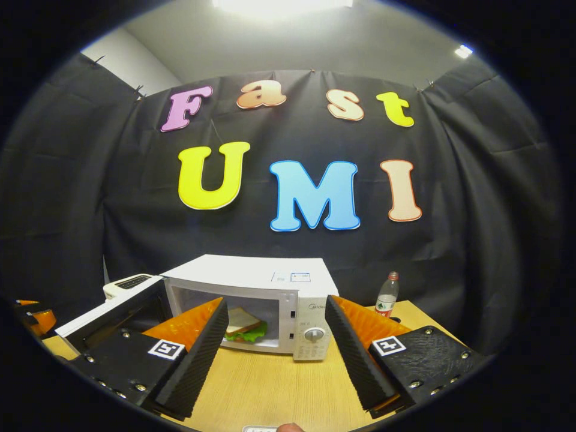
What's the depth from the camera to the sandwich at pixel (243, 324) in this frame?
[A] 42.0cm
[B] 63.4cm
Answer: A
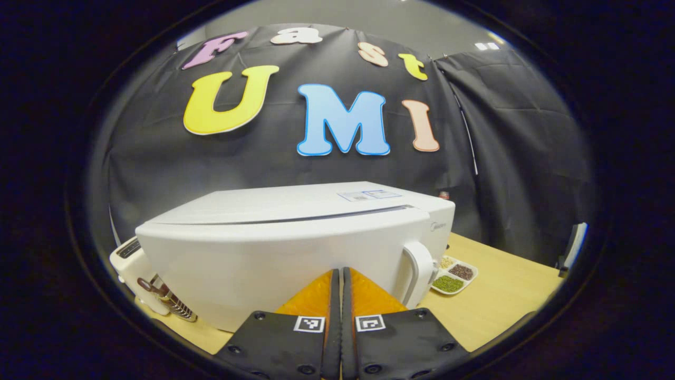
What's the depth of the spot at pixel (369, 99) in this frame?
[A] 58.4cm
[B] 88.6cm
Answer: A
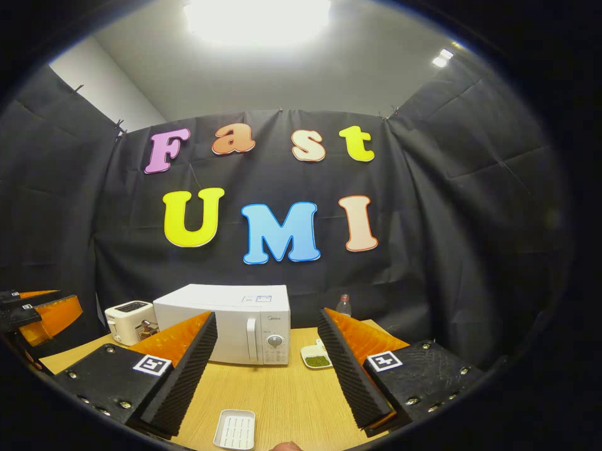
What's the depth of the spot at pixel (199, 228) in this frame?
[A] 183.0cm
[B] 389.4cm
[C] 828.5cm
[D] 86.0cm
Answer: D
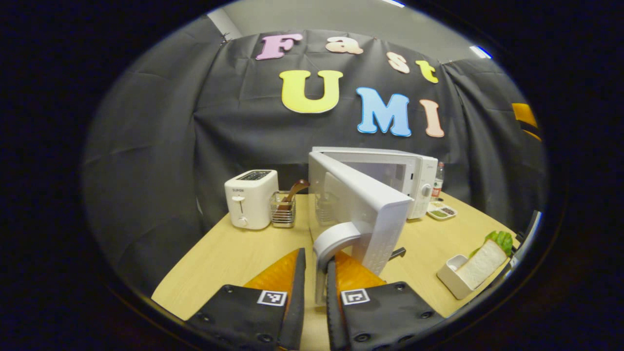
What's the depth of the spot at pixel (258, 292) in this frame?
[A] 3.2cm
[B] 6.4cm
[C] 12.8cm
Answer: B
